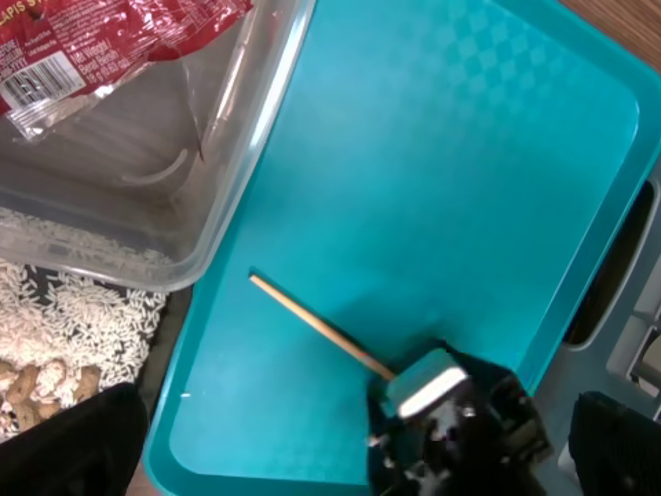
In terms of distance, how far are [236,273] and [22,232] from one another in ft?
0.452

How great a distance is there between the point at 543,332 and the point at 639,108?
0.649 feet

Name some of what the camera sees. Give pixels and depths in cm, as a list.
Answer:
- red snack wrapper (55, 55): 21.0 cm

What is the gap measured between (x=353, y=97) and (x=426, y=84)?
0.166 ft

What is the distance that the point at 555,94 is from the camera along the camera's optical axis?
0.315 meters

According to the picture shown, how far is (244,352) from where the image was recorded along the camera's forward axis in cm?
31.6

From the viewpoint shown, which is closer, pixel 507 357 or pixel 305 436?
pixel 305 436

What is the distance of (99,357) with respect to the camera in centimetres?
28.8

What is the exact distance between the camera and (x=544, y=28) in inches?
11.58

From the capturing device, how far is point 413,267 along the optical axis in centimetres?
33.1

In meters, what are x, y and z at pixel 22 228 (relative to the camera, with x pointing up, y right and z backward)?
(0.007, -0.115, -0.173)

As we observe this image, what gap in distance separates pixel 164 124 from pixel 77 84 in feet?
0.159

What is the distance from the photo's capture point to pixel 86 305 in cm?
27.6

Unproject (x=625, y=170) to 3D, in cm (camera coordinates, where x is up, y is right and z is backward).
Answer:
(6.3, 24.0, -34.6)

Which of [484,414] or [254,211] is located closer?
[484,414]

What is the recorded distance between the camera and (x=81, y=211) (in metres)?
0.249

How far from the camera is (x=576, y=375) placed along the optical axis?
365mm

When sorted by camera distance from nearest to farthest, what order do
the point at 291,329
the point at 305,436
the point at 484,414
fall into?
the point at 484,414, the point at 291,329, the point at 305,436
